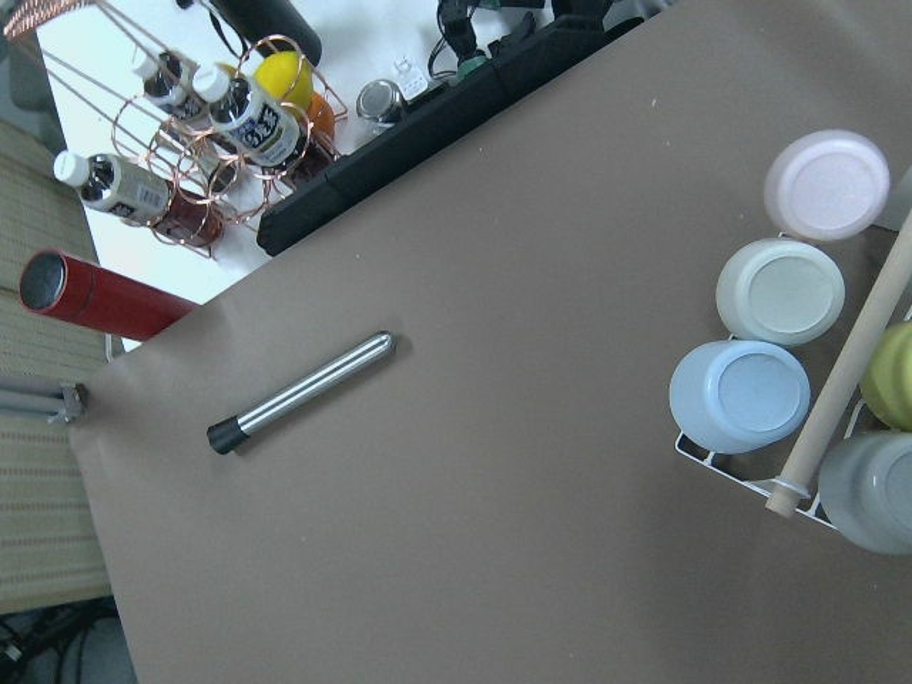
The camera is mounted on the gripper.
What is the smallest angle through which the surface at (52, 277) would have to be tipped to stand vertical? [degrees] About 89°.
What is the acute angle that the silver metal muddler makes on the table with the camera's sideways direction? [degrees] About 27°.
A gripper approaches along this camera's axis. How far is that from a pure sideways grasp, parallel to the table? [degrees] About 68°.
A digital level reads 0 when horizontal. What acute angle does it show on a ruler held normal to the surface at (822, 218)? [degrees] About 67°.
